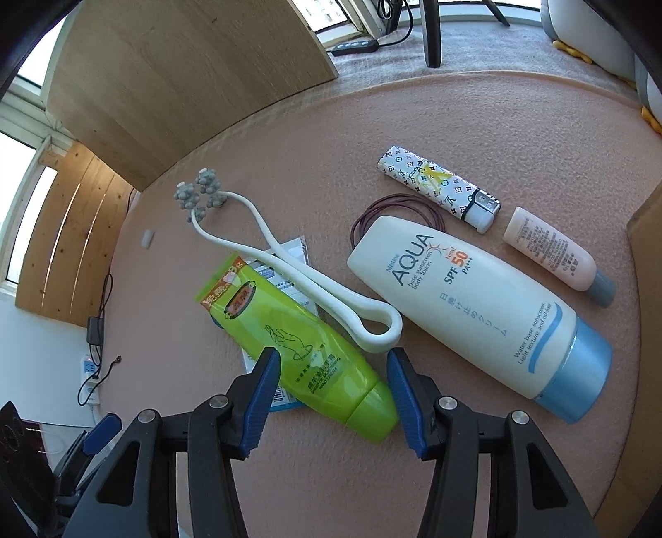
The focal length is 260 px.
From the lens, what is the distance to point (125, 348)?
310 mm

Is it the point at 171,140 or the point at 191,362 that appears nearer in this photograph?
the point at 191,362

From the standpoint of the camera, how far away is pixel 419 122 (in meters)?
0.157

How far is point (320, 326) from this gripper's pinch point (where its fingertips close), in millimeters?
18

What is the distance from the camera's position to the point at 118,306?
36.8 cm

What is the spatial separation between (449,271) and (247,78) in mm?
327

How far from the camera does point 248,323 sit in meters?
0.146

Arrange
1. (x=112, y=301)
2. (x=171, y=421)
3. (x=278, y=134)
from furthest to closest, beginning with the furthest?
(x=112, y=301) → (x=278, y=134) → (x=171, y=421)

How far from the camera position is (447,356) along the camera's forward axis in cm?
11.7

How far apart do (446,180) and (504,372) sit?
0.106m

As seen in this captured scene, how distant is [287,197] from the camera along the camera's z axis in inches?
7.80

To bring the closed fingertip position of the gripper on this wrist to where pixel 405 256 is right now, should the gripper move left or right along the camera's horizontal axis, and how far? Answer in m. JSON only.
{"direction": "right", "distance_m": 0.033}

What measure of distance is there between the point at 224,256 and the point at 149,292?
17.9 cm

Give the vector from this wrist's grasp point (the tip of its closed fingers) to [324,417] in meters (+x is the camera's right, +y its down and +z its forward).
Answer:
(-0.006, 0.041, 0.009)

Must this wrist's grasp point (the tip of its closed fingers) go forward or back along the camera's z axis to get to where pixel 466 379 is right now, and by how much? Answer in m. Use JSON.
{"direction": "back", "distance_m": 0.020}

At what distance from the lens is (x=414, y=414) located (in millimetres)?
74

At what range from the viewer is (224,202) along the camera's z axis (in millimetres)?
244

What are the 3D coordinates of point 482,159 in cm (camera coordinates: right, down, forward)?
(9.7, -8.2, 12.9)

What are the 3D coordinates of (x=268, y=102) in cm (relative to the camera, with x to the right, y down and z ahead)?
(-8.4, -24.4, 26.5)

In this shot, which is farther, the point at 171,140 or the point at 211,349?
the point at 171,140

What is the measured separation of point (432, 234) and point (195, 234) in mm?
252

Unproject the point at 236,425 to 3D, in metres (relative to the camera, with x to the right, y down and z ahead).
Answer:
(-0.030, 0.044, 0.069)

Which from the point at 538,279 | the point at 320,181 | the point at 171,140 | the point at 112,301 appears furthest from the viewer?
the point at 112,301

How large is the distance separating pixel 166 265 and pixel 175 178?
193 mm

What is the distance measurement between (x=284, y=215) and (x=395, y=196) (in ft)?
0.293

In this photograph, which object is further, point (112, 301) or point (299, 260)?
point (112, 301)

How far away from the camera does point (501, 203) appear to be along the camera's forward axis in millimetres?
118
